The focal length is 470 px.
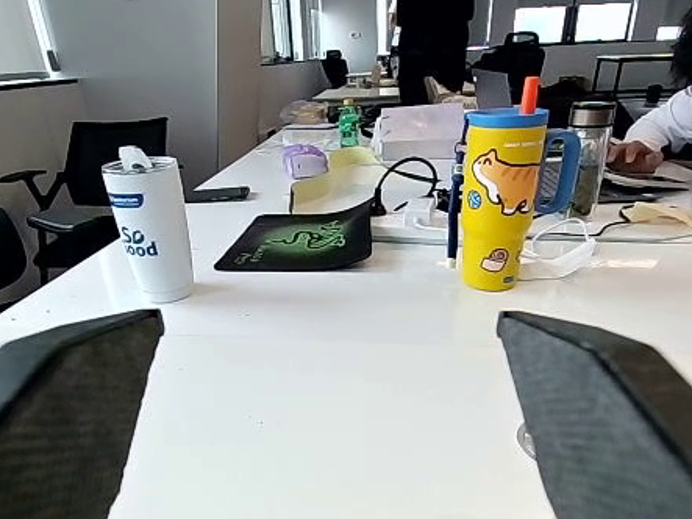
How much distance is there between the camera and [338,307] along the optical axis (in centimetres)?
57.1

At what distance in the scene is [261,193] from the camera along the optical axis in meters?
1.11

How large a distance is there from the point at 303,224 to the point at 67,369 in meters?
0.82

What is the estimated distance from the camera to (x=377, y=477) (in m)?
0.33

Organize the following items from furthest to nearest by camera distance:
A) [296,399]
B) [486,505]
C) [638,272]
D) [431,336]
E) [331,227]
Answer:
[331,227]
[638,272]
[431,336]
[296,399]
[486,505]

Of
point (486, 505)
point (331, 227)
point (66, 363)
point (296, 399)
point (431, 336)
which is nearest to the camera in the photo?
point (66, 363)

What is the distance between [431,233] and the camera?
756 millimetres

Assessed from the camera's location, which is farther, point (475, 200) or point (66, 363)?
point (475, 200)

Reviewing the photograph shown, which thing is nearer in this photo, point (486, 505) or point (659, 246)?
point (486, 505)

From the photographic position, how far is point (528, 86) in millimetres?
536

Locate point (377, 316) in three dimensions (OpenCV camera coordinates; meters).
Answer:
(0.036, 0.067, 0.548)

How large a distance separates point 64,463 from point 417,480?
307mm

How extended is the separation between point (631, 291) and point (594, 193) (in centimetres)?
30.4

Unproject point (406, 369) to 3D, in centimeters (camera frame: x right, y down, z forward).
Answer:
(5.8, 10.6, 44.9)

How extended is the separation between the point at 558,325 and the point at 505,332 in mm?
15

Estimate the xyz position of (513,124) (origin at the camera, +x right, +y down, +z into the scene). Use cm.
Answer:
(17.8, -14.3, 52.6)

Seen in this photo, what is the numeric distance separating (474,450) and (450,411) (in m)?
0.04

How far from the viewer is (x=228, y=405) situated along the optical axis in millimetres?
406

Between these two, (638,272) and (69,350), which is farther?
(638,272)

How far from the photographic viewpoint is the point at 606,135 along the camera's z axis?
2.633 ft

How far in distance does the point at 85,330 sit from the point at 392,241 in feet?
2.35

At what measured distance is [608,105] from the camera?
77.9 cm

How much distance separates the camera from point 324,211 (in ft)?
3.09
